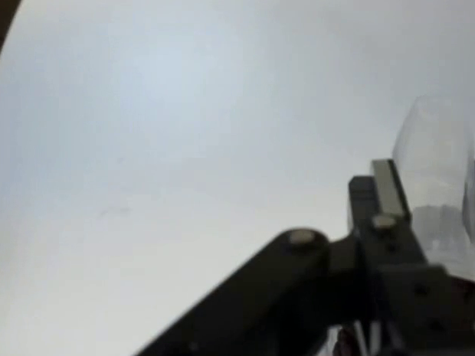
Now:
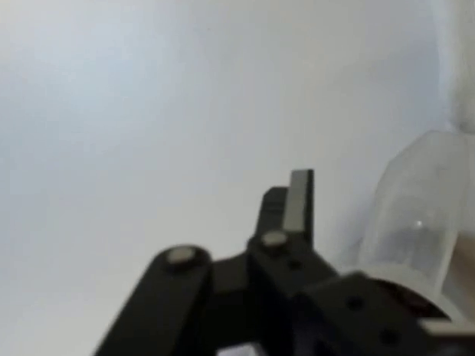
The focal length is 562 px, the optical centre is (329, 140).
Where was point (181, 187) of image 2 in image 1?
[343, 197]
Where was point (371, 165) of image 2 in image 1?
out of view
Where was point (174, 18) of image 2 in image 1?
[360, 69]
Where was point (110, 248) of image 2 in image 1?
[273, 239]
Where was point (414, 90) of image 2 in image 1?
out of view
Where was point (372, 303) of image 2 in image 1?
on the gripper
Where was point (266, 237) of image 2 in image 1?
on the gripper
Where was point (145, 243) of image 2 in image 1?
hidden
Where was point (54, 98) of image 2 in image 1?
[247, 115]
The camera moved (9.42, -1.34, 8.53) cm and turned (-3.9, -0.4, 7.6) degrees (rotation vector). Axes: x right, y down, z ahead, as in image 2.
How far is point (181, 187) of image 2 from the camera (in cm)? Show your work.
In image 1: (343, 197)
Lens distortion: small
Corrected for the turn = (343, 197) rotated by (3.9, 0.4, -7.6) degrees = (352, 156)
Disparity in x = 352 - 181 = 171 px
Pixels from centre = 352 - 329 = 23 px
Depth = (focal length * move right - pixels from centre * move ahead) / disparity = (562 * 9.42 - 23 * 8.53) / 171 = (5294.04 - 196.19) / 171 = 5097.85 / 171 = 29.8 cm
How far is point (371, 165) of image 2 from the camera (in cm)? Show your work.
In image 1: out of view, so can't triangulate
Depth ≈ 26.6 cm
